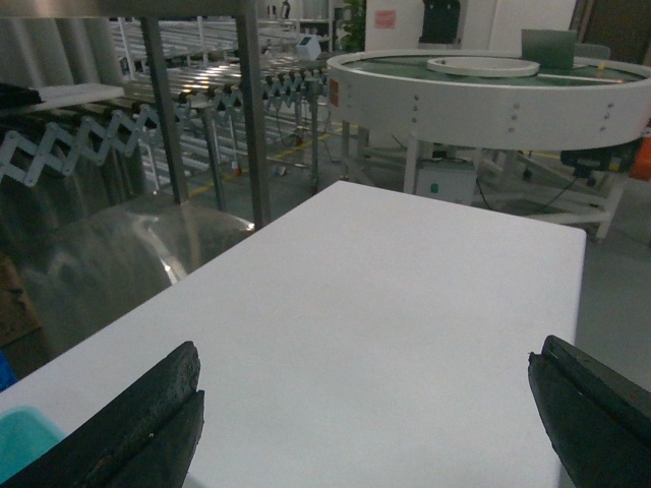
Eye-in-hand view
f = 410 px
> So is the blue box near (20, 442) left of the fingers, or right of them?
Left
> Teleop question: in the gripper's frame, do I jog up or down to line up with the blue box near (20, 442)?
Down
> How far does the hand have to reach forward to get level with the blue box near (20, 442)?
3.8 inches
